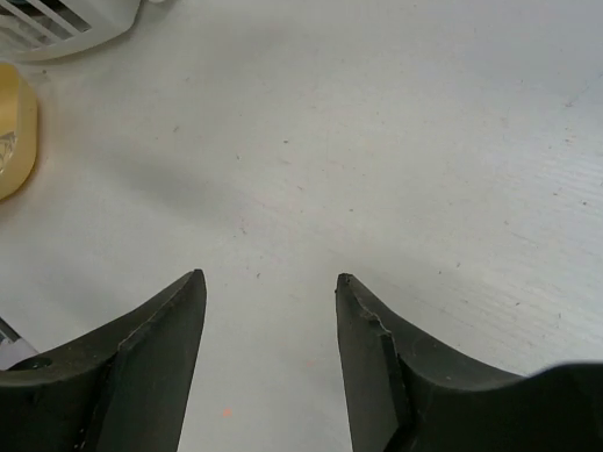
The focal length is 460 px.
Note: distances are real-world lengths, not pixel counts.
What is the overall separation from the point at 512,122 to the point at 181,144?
0.23 meters

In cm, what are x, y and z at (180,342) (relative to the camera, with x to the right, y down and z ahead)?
(-3.2, 3.1, 11.8)

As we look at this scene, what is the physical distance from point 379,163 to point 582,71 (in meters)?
0.12

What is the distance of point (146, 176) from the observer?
1.159 feet

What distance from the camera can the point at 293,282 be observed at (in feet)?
0.92

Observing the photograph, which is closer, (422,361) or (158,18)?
(422,361)

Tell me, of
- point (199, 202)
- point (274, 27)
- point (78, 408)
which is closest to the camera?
point (78, 408)

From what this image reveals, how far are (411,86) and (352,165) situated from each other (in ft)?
0.20

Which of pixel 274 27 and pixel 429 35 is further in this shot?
pixel 274 27

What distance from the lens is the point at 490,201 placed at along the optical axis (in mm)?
251

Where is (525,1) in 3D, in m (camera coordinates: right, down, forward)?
(0.136, -0.136, 0.279)

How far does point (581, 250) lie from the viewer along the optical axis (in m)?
0.23

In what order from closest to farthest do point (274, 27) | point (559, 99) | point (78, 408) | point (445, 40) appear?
point (78, 408) < point (559, 99) < point (445, 40) < point (274, 27)

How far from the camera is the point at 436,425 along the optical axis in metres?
0.05

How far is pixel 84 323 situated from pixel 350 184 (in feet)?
0.72

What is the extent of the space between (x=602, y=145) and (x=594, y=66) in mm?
48

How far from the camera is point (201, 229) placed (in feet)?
1.04

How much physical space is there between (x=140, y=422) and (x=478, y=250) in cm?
20.4

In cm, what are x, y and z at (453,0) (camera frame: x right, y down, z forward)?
(9.9, -14.6, 29.8)

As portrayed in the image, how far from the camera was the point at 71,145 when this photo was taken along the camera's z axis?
39.9 cm

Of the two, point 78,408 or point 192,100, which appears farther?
point 192,100

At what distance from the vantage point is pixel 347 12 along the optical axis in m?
0.33

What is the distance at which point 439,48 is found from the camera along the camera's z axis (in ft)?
0.96
